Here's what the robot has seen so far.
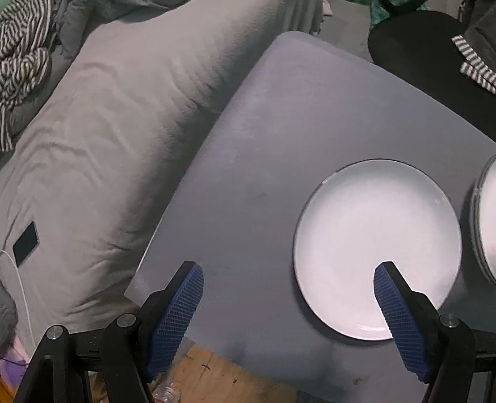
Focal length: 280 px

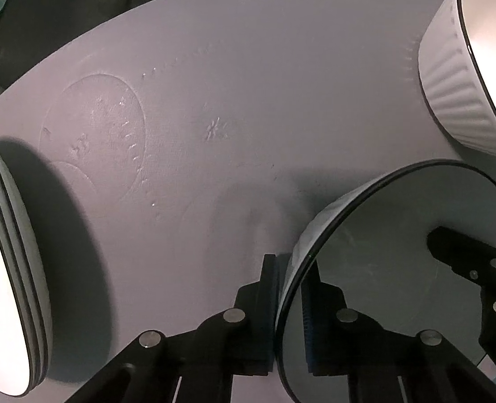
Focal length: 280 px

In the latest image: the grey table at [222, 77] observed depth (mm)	125
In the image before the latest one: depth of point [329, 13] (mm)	1020
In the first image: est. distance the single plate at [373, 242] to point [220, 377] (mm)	862
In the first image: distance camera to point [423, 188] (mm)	231
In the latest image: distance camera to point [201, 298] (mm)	135
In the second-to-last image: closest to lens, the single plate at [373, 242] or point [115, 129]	single plate at [373, 242]
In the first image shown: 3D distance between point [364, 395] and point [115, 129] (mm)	677
